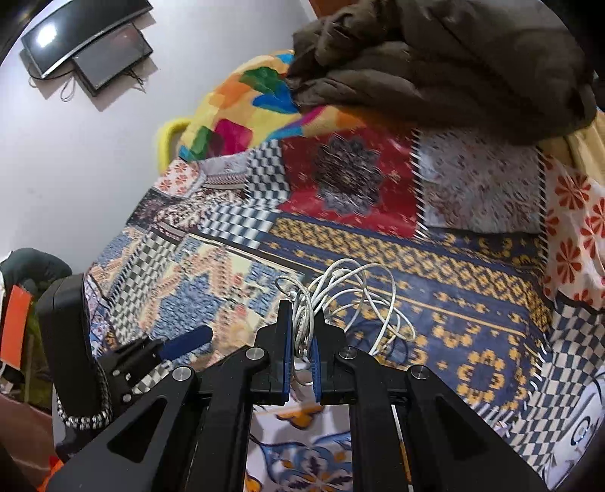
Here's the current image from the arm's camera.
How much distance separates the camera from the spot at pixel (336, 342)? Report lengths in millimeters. 86 mm.
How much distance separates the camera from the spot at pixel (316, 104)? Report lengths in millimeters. 292 mm.
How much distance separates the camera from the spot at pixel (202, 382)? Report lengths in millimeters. 64 mm.
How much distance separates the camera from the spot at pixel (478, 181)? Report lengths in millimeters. 177 mm.
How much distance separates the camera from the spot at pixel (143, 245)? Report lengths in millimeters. 384 mm.
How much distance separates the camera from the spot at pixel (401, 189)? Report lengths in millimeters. 244 mm.
